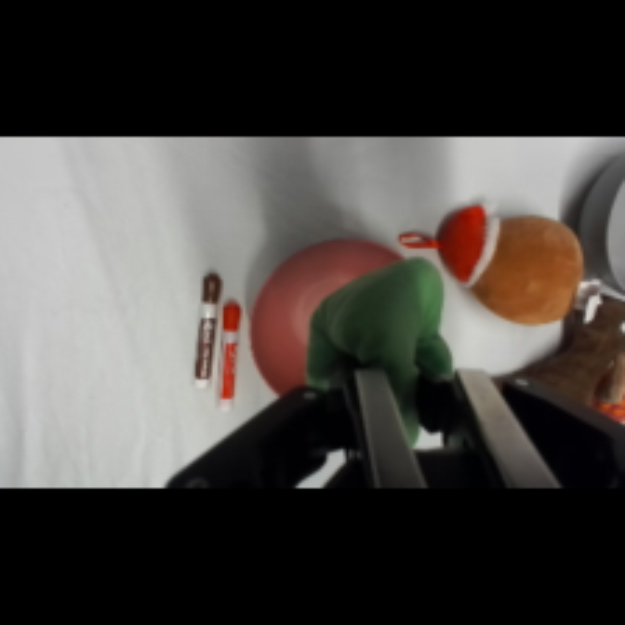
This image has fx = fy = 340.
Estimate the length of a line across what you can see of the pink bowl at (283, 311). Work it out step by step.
True size ≈ 14.8 cm
Edges: (258, 367), (356, 241)
Size in the image = √((356 - 258)² + (367 - 241)²) = 160 px
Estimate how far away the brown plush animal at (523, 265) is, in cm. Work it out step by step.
True size ≈ 12.9 cm
Edges: (458, 216), (572, 301)
Size in the image = √((572 - 458)² + (301 - 216)²) = 142 px
Depth = focal length · true size / size in the image = 340 · 12.9 / 142 = 30.9 cm
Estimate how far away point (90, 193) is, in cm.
31.9
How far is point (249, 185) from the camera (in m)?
0.33
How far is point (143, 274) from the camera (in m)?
0.34
